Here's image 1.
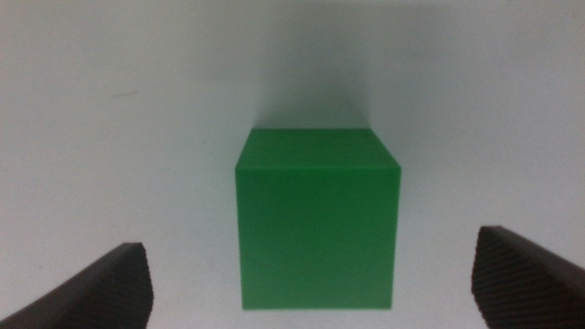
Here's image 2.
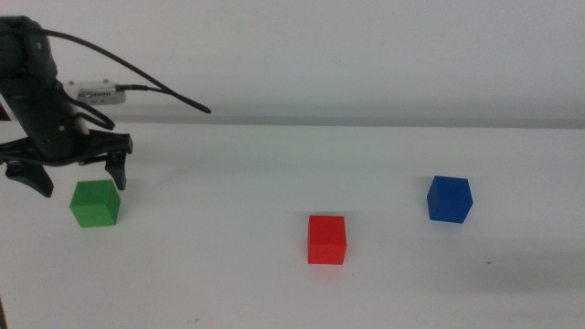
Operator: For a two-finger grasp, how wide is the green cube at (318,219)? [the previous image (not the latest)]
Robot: I'd estimate 2.0 inches.
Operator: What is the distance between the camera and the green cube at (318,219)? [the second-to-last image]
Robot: Its depth is about 5.2 inches.
